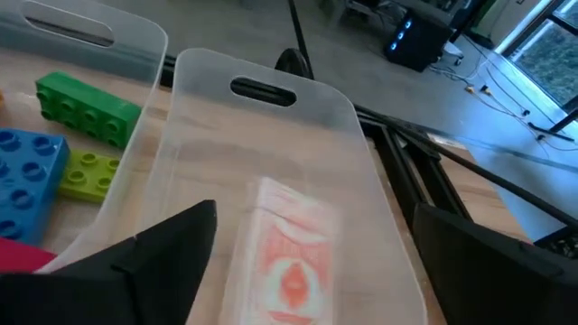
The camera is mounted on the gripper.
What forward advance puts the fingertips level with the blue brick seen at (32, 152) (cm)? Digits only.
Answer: 6.2
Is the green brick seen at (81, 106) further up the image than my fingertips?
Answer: yes
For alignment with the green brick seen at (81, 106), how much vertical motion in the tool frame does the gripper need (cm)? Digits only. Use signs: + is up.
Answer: 2.1
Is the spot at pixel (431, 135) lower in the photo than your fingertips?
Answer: no
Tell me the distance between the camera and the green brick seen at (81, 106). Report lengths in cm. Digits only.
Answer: 20.8
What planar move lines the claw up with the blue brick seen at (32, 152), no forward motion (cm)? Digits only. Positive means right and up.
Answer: -15.7, 0.4
